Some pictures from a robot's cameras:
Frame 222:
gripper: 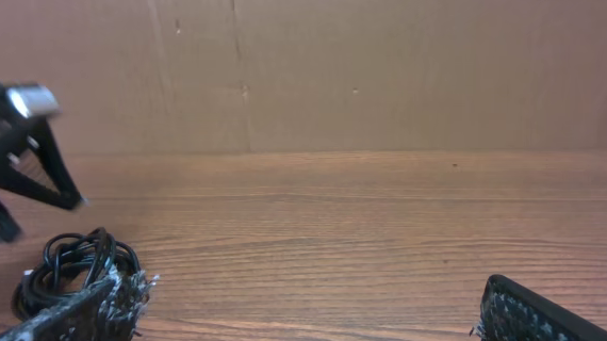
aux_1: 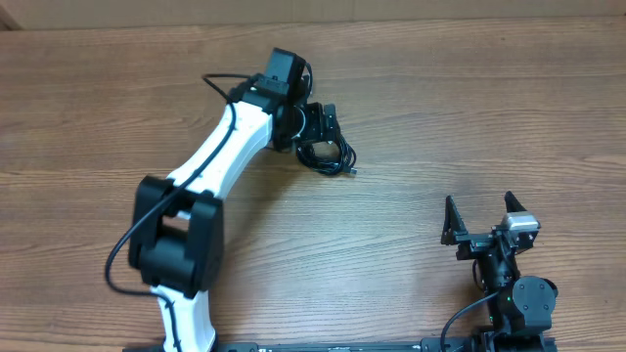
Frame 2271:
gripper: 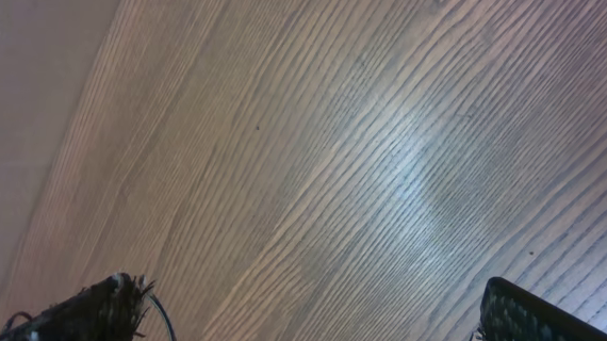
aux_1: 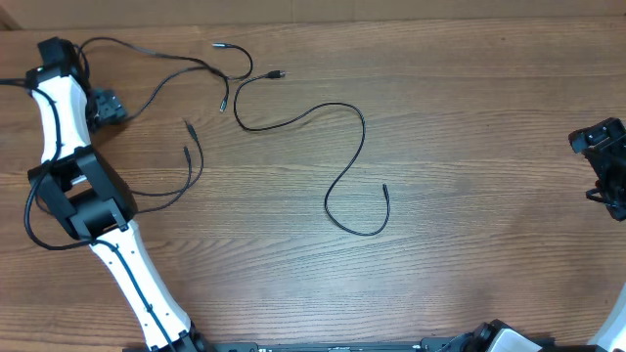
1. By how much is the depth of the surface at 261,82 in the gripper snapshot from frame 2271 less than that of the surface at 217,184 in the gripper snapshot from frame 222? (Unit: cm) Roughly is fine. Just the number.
17
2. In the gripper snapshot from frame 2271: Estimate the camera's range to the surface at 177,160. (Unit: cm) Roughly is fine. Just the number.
44
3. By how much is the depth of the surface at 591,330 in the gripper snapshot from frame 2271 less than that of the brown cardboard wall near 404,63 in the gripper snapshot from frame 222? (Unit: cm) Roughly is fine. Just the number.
49
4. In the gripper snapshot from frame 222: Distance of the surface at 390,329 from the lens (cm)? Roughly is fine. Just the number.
29
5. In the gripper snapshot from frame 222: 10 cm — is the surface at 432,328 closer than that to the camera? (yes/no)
No.
